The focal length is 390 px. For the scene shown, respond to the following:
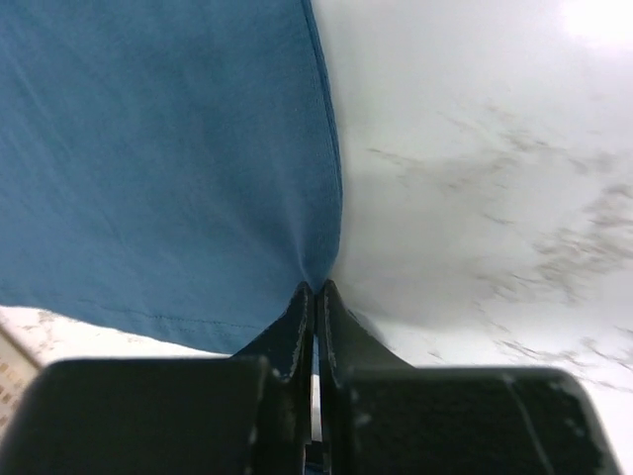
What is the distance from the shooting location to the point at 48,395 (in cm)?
3.2

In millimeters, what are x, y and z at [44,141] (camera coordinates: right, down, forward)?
(-115, -41, 159)

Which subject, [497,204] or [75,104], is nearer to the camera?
[497,204]

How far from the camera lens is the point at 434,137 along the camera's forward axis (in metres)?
0.101

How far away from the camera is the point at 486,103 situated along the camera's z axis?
9.2cm

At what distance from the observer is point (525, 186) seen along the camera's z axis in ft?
0.330

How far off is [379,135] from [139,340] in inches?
8.34

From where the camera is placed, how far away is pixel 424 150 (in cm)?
10.4

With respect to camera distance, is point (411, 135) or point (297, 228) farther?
point (297, 228)

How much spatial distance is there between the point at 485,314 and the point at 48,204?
7.86 inches

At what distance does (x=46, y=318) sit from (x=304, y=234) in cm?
24.6

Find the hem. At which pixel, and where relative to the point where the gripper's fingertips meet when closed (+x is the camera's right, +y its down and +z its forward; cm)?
(188,331), offset (-7.2, 3.2, 6.3)

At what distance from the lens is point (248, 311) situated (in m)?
0.181

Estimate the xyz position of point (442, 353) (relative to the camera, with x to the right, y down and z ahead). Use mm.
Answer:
(48, 45, 152)

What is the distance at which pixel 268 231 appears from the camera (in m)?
0.142

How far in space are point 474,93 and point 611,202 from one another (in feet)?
0.145

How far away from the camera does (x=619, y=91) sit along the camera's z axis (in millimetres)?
81

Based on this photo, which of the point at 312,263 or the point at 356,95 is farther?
the point at 312,263
